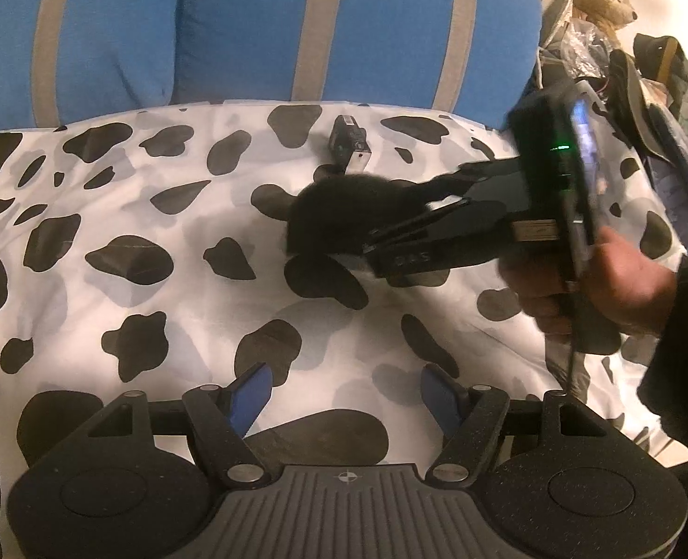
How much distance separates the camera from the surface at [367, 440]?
The surface at [367, 440] sits about 22.7 cm away.

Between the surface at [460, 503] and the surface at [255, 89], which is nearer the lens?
Should be the surface at [460, 503].

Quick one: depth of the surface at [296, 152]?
Looks like 41.4 cm.

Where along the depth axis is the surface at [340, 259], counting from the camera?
About 31.9 cm from the camera.

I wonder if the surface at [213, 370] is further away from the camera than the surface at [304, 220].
no

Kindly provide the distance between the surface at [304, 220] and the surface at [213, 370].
Just about 13.8 cm.

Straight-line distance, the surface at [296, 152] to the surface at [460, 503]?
Approximately 42.3 cm.

